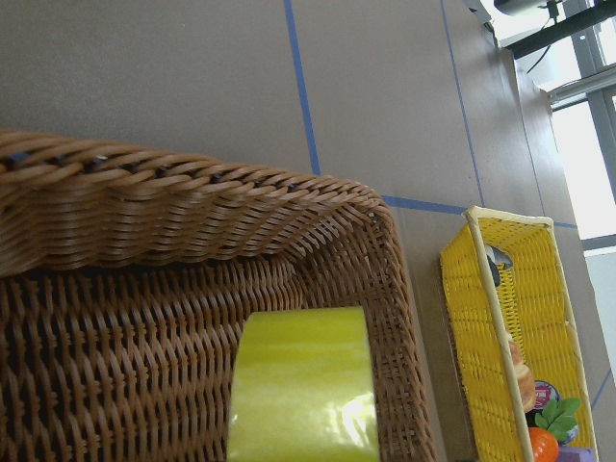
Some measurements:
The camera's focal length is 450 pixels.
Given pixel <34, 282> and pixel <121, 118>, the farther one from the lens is pixel <121, 118>.
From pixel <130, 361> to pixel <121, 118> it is 0.12 meters.
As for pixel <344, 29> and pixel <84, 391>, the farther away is pixel <344, 29>.
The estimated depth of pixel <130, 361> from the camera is 0.20 meters.
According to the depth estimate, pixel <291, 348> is 0.16 meters from the camera.
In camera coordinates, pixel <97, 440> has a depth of 0.18 meters.
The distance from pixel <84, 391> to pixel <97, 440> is 0.02 meters.
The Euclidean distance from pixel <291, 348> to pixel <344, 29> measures 0.37 meters.
